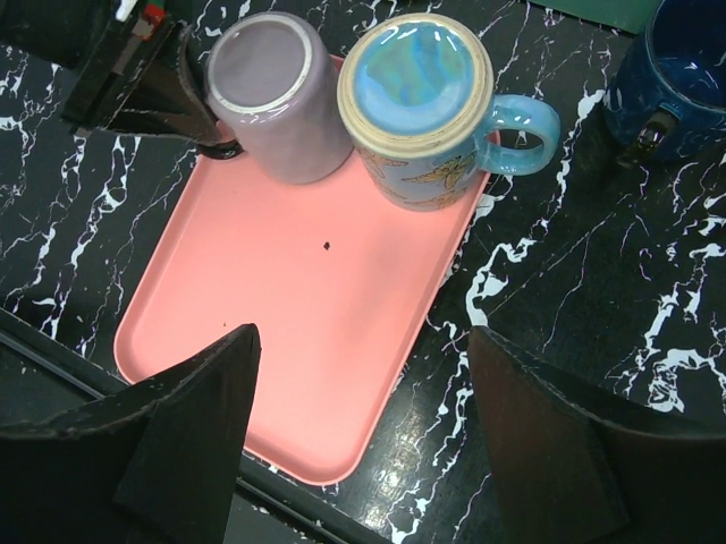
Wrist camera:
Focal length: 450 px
For the handle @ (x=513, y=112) and the blue mug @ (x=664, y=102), the object farther from the fingertips of the gripper is the blue mug.
versus the pink tray @ (x=241, y=257), the handle in camera depth: closer
The gripper lines up with the pink tray @ (x=241, y=257) by moving to the left.
